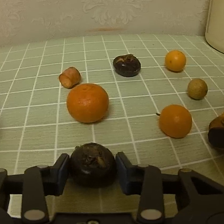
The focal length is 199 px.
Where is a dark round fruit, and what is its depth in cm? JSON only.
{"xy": [93, 164], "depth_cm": 14.0}
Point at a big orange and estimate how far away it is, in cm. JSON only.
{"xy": [88, 102], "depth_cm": 19.1}
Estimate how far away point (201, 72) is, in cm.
28.1
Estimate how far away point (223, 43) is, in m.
0.325
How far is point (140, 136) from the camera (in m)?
0.194
